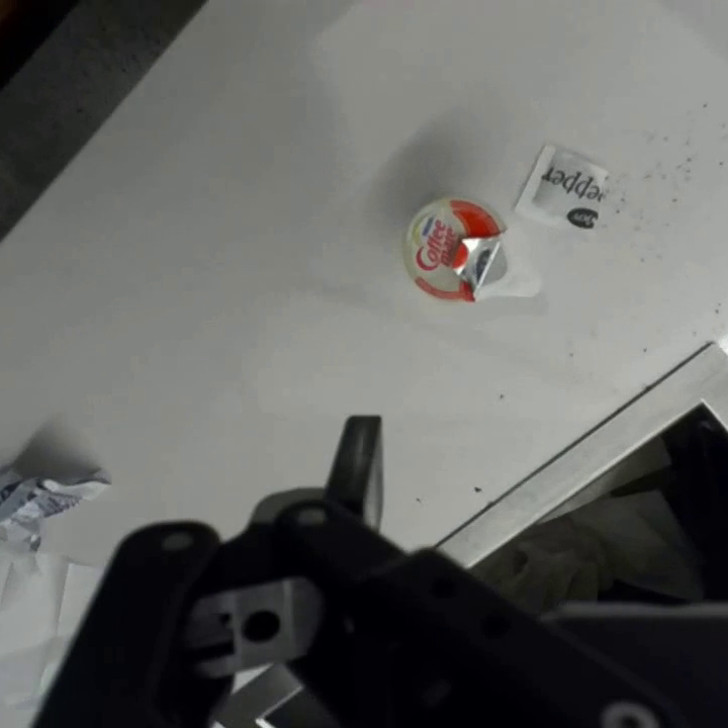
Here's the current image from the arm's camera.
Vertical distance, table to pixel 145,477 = 0 mm
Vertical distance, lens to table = 268 mm
